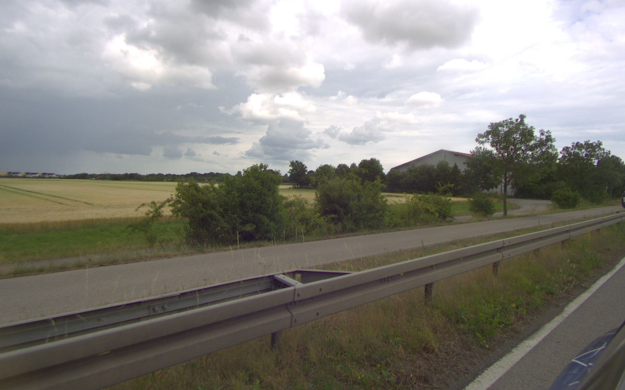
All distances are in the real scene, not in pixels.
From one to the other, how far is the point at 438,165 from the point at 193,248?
62000 millimetres

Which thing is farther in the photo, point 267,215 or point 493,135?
point 493,135

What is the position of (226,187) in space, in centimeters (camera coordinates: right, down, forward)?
(-258, -21, 1021)

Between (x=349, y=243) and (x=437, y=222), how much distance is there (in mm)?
9172

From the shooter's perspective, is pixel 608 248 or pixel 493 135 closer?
pixel 608 248

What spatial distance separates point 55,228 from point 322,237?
14.2m

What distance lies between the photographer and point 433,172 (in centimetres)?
6614

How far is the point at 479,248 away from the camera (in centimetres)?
869

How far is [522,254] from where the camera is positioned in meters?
6.74

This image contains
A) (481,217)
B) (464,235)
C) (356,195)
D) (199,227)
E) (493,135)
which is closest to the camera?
(199,227)

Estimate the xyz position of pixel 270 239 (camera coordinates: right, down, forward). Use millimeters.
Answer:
(-1269, 1320, 10370)

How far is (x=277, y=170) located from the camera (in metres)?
11.3

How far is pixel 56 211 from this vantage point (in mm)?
22173

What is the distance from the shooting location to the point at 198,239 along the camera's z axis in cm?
990

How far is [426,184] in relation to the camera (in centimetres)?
6636

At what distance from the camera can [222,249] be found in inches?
329

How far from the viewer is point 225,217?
9934 millimetres

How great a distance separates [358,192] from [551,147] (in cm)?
1653

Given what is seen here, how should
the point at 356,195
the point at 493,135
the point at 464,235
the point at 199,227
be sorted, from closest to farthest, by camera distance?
the point at 199,227 < the point at 464,235 < the point at 356,195 < the point at 493,135

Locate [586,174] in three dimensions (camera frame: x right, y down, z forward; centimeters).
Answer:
(3711, -269, 4630)

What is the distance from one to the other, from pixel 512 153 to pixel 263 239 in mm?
18673

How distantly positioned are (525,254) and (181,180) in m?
8.69

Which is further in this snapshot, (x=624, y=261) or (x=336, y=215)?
(x=336, y=215)
